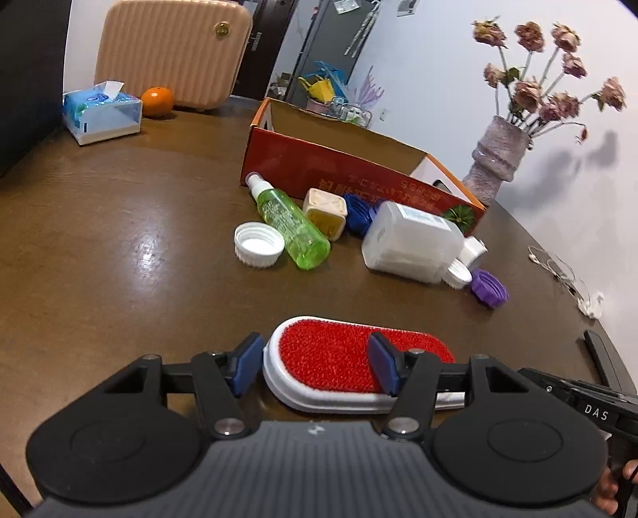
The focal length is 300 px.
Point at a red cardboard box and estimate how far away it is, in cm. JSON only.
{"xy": [359, 163], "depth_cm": 31.5}
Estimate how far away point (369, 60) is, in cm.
225.6
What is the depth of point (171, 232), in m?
0.228
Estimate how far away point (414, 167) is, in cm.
55.6
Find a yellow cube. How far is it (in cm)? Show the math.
Pixel: (325, 207)
Edge pixels: (302, 207), (345, 222)
Span in pixels = sqrt((345 - 302)**2 + (222 - 207)**2) = 46 px
Real span ~ 4.3 cm
Distance = focal length * real span / span in pixels = 300 * 4.3 / 46 = 28.0 cm
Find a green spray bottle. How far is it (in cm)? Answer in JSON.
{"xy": [291, 227], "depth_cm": 24.5}
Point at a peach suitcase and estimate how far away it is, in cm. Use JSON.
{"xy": [176, 52], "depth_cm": 40.3}
